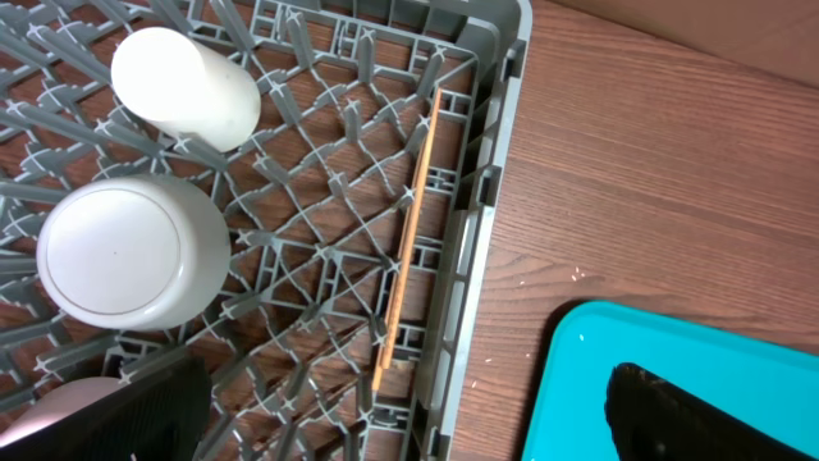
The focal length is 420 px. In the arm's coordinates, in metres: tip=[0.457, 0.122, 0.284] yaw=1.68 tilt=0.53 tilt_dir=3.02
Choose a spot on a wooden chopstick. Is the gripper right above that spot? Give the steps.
Wooden chopstick: pixel (422, 167)
Where the gripper would land: (366, 287)
Gap right in the picture ≈ 0.041 m
Gap up in the picture ≈ 0.099 m
Picture right, in the arm's axes = (cos(yaw), sin(yaw)) = (cos(1.68), sin(1.68)) = (-0.109, 0.994)
Picture up, in the arm's axes = (-sin(yaw), cos(yaw)) = (-0.994, -0.109)
Move = gap right × picture right + gap up × picture up = 0.041 × (-0.109, 0.994) + 0.099 × (-0.994, -0.109) = (-0.103, 0.030) m
Target = tip + move = (0.457, 0.122) + (-0.103, 0.030) = (0.354, 0.152) m
Distance to move = √((-0.103)² + 0.030²) = 0.107 m
Lined up (within 0.02 m)? 0.107 ≥ 0.02, so no
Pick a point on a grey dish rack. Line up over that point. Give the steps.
Grey dish rack: pixel (462, 37)
Where the gripper would land: (366, 287)
Gap right in the picture ≈ 0.078 m
Gap up in the picture ≈ 0.220 m
Picture right, in the arm's axes = (cos(yaw), sin(yaw)) = (cos(1.68), sin(1.68)) = (-0.109, 0.994)
Picture up, in the arm's axes = (-sin(yaw), cos(yaw)) = (-0.994, -0.109)
Move = gap right × picture right + gap up × picture up = 0.078 × (-0.109, 0.994) + 0.220 × (-0.994, -0.109) = (-0.227, 0.054) m
Target = tip + move = (0.457, 0.122) + (-0.227, 0.054) = (0.230, 0.176) m
Distance to move = √((-0.227)² + 0.054²) = 0.233 m
Already lined up (within 0.02 m)? 0.233 ≥ 0.02, so no
